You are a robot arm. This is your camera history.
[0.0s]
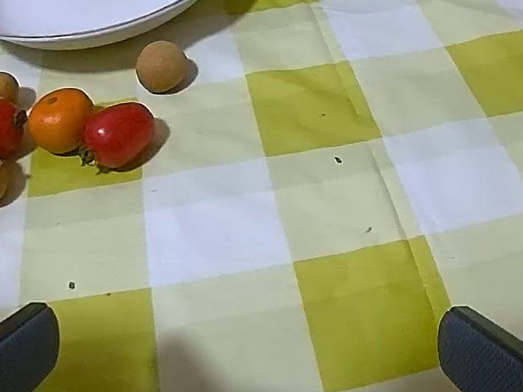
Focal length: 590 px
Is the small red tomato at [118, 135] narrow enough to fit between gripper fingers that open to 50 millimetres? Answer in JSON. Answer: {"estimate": true}
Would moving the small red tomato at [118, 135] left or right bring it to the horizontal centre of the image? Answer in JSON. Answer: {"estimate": "right"}
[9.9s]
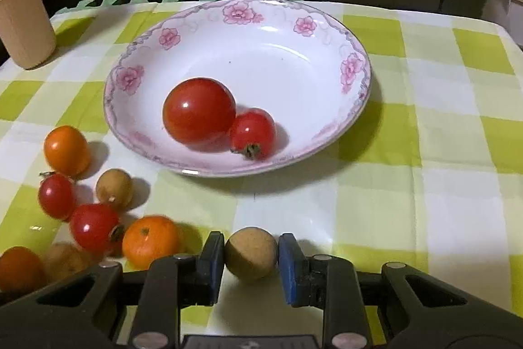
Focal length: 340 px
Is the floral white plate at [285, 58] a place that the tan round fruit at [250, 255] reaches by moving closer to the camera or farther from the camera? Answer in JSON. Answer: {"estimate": "farther"}
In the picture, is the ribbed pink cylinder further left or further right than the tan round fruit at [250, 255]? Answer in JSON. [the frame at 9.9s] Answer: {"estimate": "left"}
